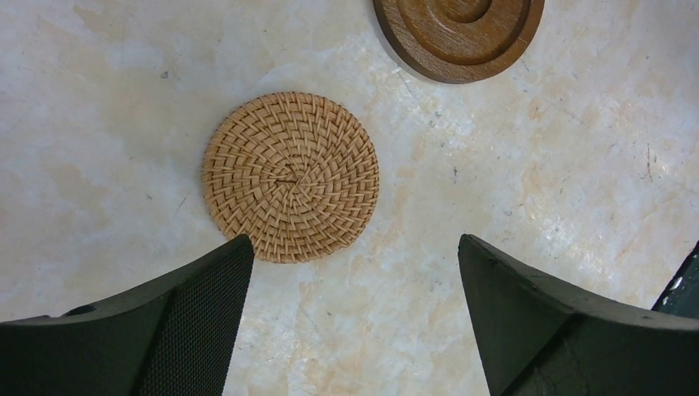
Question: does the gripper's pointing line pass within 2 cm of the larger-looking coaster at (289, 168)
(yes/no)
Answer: No

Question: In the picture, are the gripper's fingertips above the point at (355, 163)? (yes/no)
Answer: No

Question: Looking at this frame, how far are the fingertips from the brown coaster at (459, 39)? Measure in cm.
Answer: Roughly 14.3 cm

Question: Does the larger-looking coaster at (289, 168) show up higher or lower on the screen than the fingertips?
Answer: Higher

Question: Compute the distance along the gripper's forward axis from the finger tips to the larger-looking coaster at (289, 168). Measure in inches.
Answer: Roughly 2.3 in

